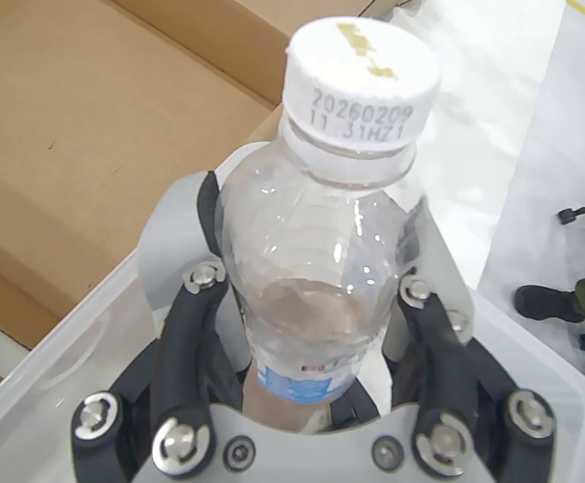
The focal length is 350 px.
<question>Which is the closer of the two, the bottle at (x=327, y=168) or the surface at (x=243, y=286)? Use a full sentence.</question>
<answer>Out of the bottle at (x=327, y=168) and the surface at (x=243, y=286), closest to the camera is the bottle at (x=327, y=168).</answer>
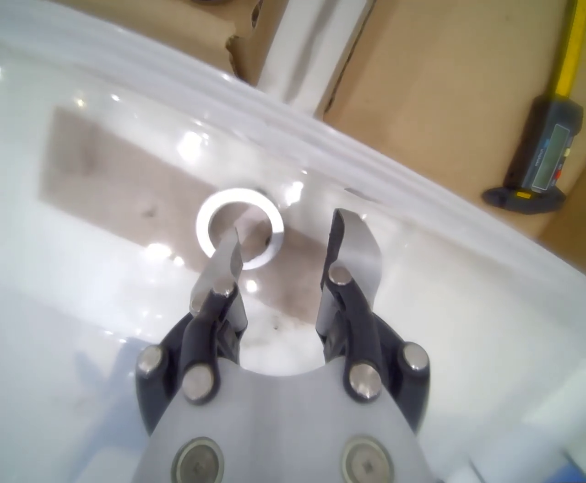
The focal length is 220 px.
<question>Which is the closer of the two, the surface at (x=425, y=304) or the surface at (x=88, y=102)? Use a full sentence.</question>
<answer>Out of the surface at (x=425, y=304) and the surface at (x=88, y=102), closest to the camera is the surface at (x=88, y=102).</answer>
